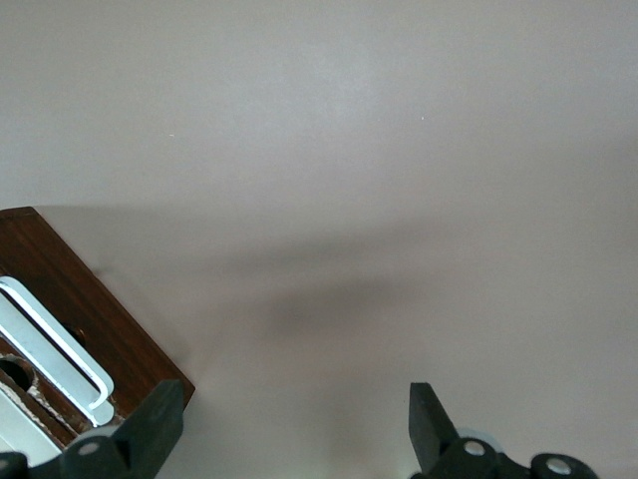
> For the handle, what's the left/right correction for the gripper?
26.6 cm to the left
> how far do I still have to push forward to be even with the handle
~22.8 cm
